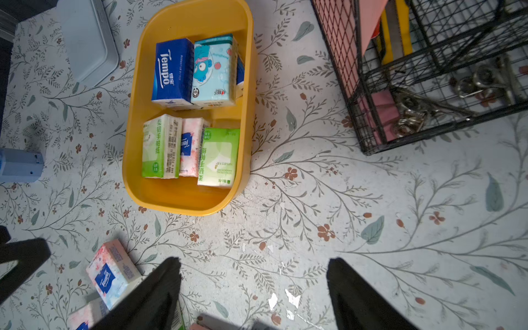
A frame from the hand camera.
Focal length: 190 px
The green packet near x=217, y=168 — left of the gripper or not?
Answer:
yes
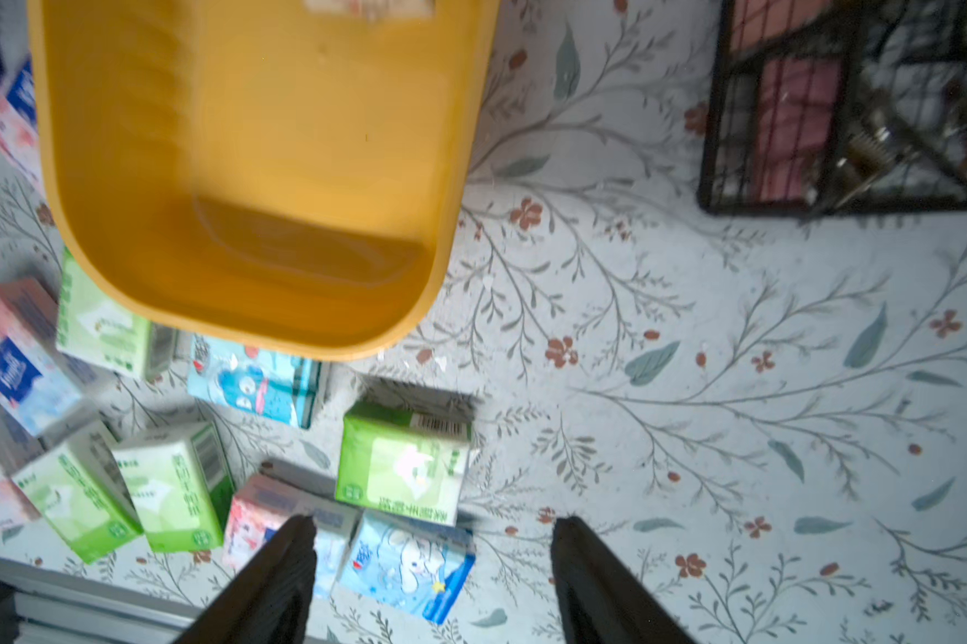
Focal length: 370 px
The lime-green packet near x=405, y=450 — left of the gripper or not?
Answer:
yes
